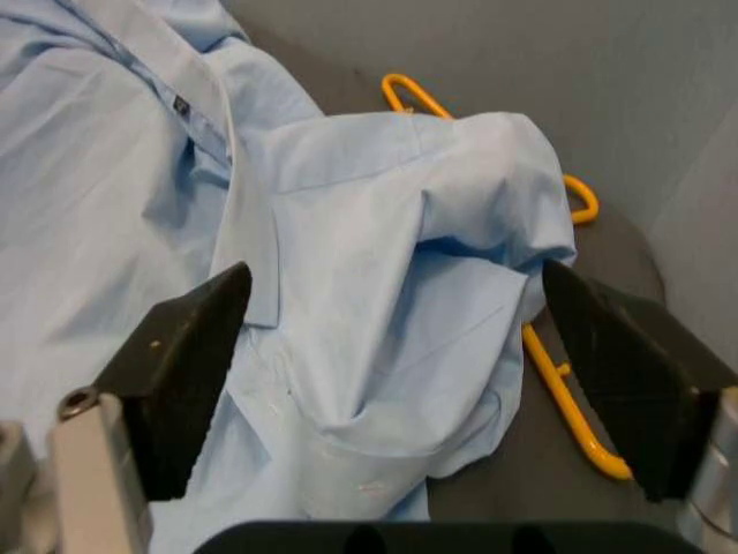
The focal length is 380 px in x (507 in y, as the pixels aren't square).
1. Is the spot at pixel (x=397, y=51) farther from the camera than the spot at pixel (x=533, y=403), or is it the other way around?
spot at pixel (x=397, y=51)
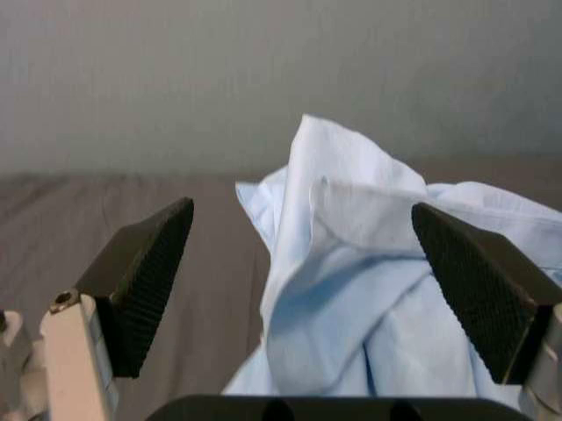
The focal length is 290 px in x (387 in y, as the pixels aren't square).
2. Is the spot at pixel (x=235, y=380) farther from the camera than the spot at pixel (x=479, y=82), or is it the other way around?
spot at pixel (x=479, y=82)
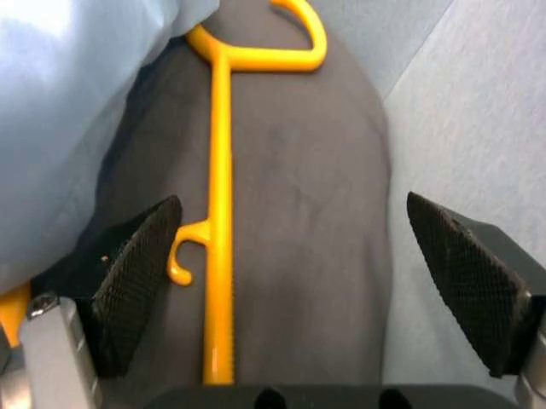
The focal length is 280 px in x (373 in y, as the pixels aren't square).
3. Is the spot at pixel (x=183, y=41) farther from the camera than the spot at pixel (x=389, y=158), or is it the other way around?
spot at pixel (x=389, y=158)
